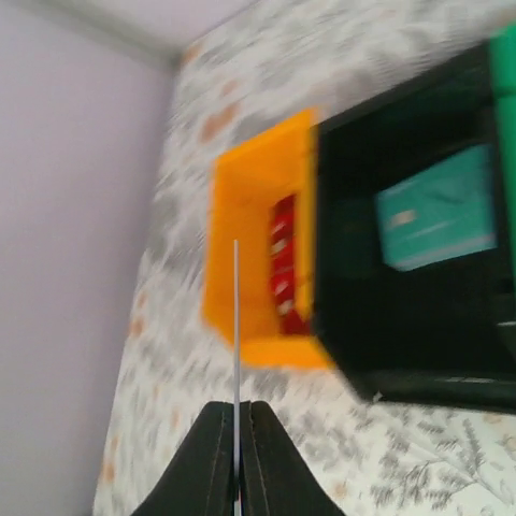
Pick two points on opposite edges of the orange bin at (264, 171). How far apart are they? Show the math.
Actual size ≈ 18.4 cm
Edge pixels: (253, 138), (269, 366)
Apparent size = √((269 − 253)² + (366 − 138)²) = 229 px
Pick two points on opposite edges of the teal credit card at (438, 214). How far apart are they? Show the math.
Actual size ≈ 6.0 cm
Edge pixels: (427, 169), (450, 258)
Apparent size = √((450 − 427)² + (258 − 169)²) = 92 px
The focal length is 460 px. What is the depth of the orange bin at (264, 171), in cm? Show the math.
Depth = focal length × actual size ÷ apparent size = 460 × 18.4 ÷ 229 = 37.0 cm
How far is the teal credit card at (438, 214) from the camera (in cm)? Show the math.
Depth = focal length × actual size ÷ apparent size = 460 × 6.0 ÷ 92 = 30.0 cm
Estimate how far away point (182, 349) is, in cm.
54.8
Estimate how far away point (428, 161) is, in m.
0.306
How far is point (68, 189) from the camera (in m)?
0.654
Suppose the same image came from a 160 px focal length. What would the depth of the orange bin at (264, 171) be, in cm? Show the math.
Depth = focal length × actual size ÷ apparent size = 160 × 18.4 ÷ 229 = 12.9 cm
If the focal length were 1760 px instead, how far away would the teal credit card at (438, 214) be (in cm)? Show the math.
Depth = focal length × actual size ÷ apparent size = 1760 × 6.0 ÷ 92 = 114.8 cm
